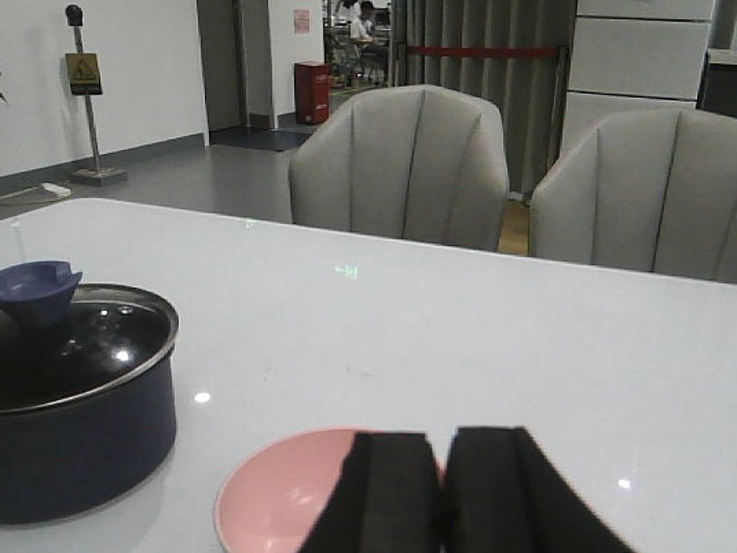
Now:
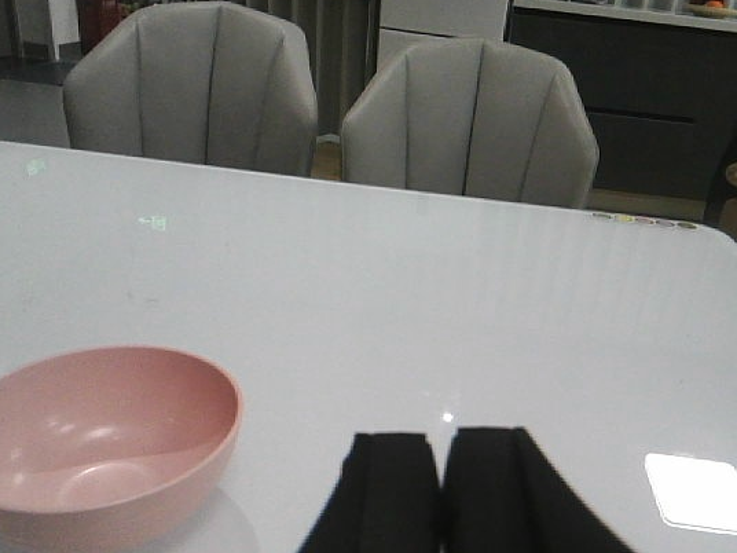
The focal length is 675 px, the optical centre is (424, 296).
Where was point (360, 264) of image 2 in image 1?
[553, 347]
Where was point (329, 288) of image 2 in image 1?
[522, 371]
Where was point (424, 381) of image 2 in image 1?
[619, 479]
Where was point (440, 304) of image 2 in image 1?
[635, 395]
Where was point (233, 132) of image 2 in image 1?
[428, 203]
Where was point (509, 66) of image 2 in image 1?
[707, 135]
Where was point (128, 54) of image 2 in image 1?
[343, 135]
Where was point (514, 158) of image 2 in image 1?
[711, 230]
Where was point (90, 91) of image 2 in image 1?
[310, 168]
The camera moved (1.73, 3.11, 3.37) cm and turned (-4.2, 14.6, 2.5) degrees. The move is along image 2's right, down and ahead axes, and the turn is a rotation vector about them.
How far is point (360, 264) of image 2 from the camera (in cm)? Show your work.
In image 1: (553, 347)
Lens distortion: small
Corrected for the turn = (553, 347) rotated by (4.2, -14.6, -2.5) degrees = (380, 295)
Disparity in y = 295 - 264 = 31 px
Pixels from centre = 295 - 296 = -1 px
Depth = (focal length * move down - pixels from centre * move ahead) / disparity = (675 * 3.11 - (-1) * 3.37) / 31 = (2099.25 - (-3.37)) / 31 = 2102.62 / 31 = 67.8 cm
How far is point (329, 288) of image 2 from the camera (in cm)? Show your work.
In image 1: (522, 371)
Lens distortion: small
Corrected for the turn = (522, 371) rotated by (4.2, -14.6, -2.5) degrees = (351, 320)
Disparity in y = 320 - 288 = 32 px
Pixels from centre = 320 - 296 = 24 px
Depth = (focal length * move down - pixels from centre * move ahead) / disparity = (675 * 3.11 - 24 * 3.37) / 32 = (2099.25 - 80.88) / 32 = 2018.37 / 32 = 63.1 cm
